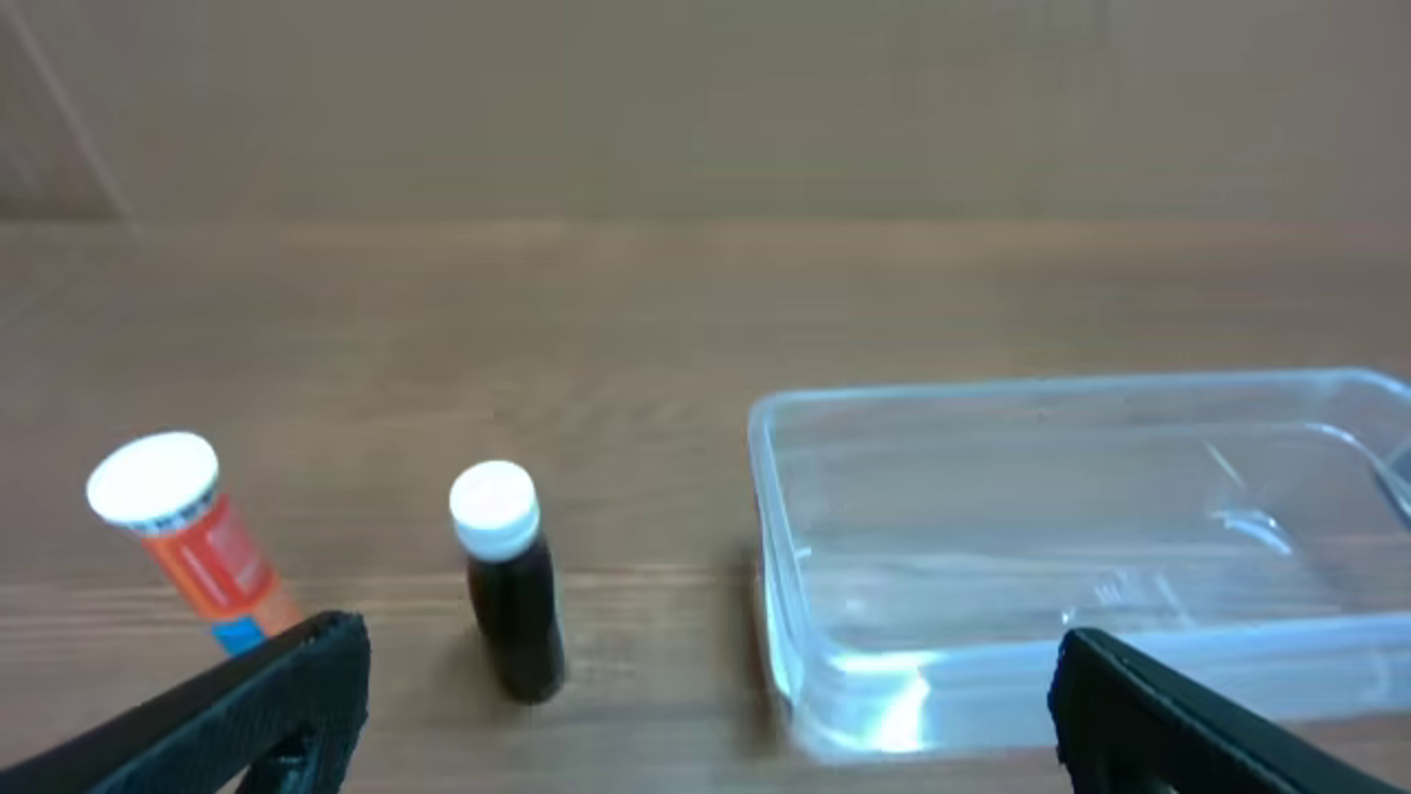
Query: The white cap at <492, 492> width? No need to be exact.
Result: Around 0.03 m
